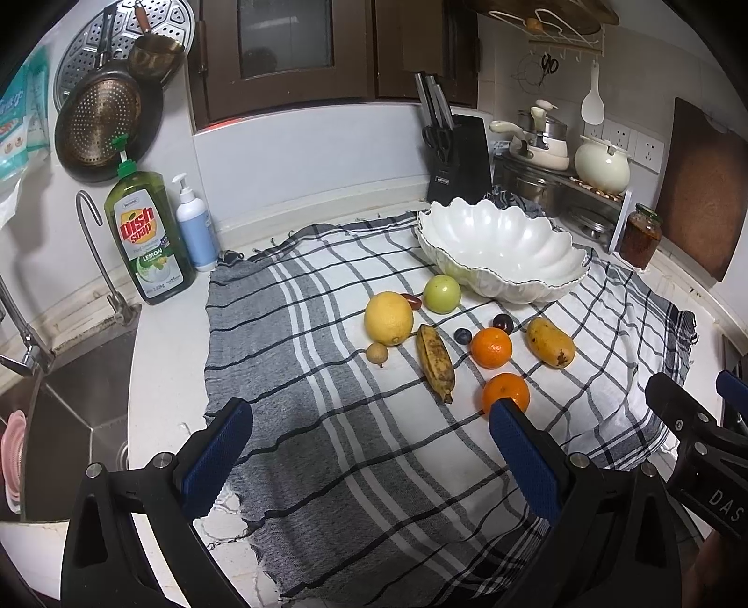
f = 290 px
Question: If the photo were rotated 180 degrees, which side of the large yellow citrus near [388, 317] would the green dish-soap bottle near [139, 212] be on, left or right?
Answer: Right

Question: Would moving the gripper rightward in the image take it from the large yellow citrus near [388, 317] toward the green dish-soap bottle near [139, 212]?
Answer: No

